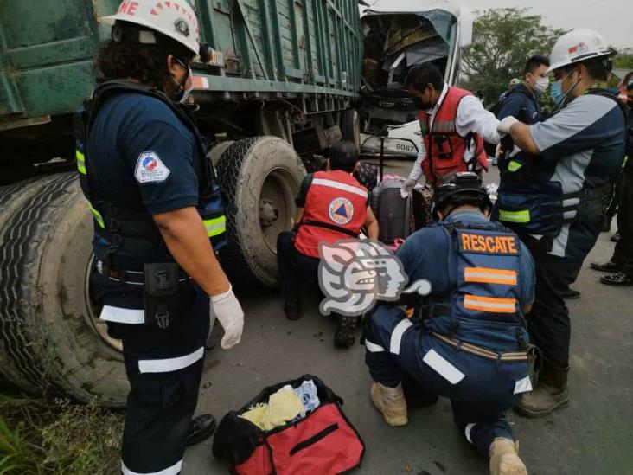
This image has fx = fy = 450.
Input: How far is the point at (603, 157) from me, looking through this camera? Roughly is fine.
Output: 1.84m.
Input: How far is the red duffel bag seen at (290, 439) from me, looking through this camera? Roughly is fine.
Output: 1.72m.
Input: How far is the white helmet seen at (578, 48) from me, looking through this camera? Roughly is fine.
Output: 1.87m.
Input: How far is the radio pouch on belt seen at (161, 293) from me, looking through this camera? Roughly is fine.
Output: 1.34m.
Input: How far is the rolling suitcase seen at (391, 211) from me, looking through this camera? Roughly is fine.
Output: 3.12m.
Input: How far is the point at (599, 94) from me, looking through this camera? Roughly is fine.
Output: 1.79m.
